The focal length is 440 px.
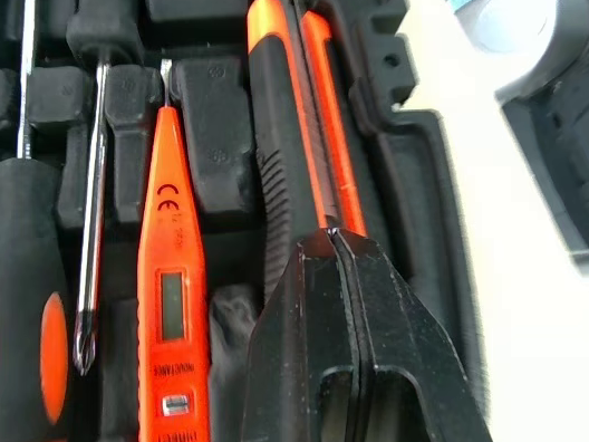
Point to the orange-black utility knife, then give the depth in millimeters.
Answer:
[297, 118], 124 millimeters

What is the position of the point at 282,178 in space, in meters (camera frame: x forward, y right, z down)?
(0.117, -0.003, -0.011)

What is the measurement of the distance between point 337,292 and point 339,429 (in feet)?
0.065

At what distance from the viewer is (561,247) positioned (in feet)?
0.489

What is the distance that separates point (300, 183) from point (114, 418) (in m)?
0.075

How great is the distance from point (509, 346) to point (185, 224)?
4.14 inches

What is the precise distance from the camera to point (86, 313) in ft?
0.362

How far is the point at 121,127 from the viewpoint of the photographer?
12.9 cm

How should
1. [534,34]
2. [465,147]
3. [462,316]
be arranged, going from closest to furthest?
[462,316] → [465,147] → [534,34]

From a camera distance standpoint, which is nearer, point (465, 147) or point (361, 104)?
point (361, 104)

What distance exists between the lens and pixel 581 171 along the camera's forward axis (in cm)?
29.9

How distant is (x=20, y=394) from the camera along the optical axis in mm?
101

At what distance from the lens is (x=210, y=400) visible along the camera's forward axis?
10.4 cm

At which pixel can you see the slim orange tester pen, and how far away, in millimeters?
(167,320), 109 millimeters

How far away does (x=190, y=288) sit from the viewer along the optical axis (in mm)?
113

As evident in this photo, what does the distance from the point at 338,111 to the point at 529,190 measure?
7.6 centimetres

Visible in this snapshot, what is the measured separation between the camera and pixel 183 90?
0.432 ft

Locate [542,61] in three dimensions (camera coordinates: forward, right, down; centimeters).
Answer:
(29.6, 16.8, -10.8)
